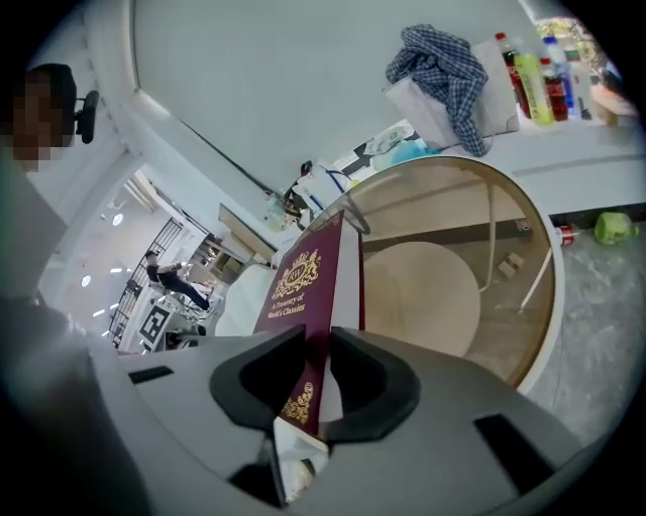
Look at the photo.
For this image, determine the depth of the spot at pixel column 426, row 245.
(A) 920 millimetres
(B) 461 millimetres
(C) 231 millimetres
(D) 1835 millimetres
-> B
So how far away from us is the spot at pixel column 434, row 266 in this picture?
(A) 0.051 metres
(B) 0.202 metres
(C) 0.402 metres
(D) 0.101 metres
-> C
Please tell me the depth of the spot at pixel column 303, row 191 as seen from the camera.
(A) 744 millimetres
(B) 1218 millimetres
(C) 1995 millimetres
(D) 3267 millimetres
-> A
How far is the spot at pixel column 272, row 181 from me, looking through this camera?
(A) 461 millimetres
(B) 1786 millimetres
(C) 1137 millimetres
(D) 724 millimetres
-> C
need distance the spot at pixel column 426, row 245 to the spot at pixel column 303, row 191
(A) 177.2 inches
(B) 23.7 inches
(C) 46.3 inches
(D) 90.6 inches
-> B
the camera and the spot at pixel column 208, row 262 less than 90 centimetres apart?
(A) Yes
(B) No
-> B
